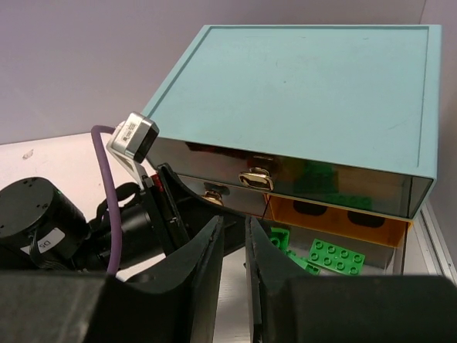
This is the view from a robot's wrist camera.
Operator: In a mirror-image copy of this picture, where would the tan handle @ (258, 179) be relative to the green lego @ (330, 256): left or right?
Robot: right
Operator: If a tool must reach the tan handle from the side not facing the green lego @ (330, 256), is that right or left, from the camera's view?
Robot: left
Operator: Scanning this photo from bottom to top, which do you reach first, the green lego @ (330, 256) or the tan handle?
Robot: the green lego
